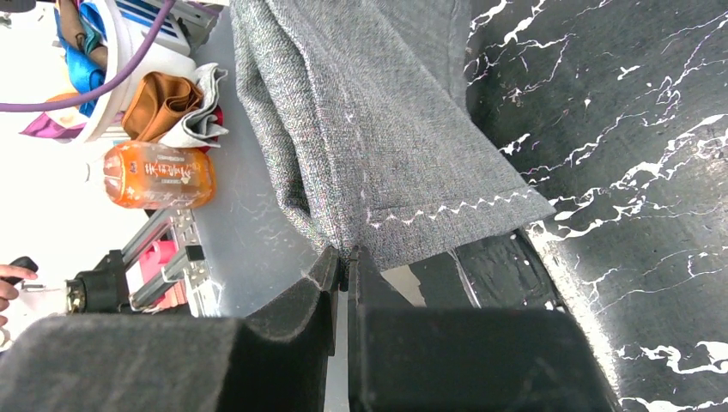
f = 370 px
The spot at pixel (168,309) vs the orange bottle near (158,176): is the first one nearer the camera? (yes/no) No
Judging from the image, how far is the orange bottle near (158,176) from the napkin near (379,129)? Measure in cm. The distance of the orange bottle near (158,176) from the napkin near (379,129) is about 50.8 cm.
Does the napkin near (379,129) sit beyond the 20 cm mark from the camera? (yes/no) No
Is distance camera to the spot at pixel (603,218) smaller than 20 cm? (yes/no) No
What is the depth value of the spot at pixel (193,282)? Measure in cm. The camera sees the spot at pixel (193,282) at a depth of 65.8 cm.
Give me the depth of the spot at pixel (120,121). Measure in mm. The estimated depth of the spot at pixel (120,121) from the camera is 637 mm.
